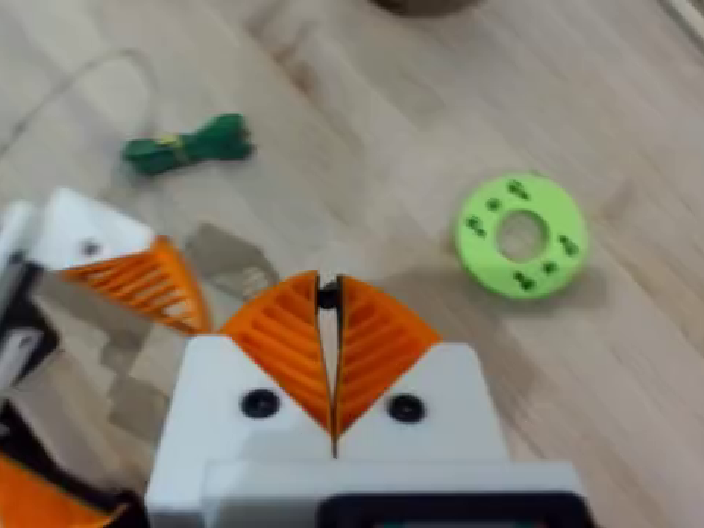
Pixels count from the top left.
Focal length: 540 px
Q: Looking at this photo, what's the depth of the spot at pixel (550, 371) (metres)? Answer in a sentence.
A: The camera is 0.408 m from the spot at pixel (550, 371).
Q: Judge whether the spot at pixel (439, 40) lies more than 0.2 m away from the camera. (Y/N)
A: Y
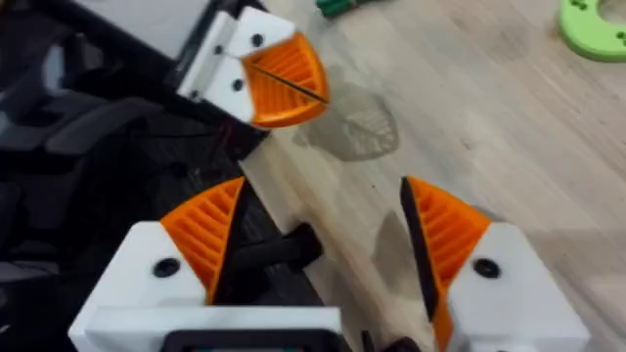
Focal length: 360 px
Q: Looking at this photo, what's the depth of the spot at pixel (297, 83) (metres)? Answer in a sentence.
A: The camera is 0.264 m from the spot at pixel (297, 83).
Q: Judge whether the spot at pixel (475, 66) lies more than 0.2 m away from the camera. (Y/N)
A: Y
